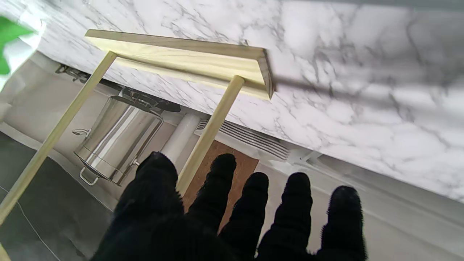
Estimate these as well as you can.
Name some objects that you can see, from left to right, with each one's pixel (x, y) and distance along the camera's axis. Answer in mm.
- stainless steel pot: [114, 144], 626 mm
- white cylinder: [176, 143], 544 mm
- brown wooden board: [246, 165], 483 mm

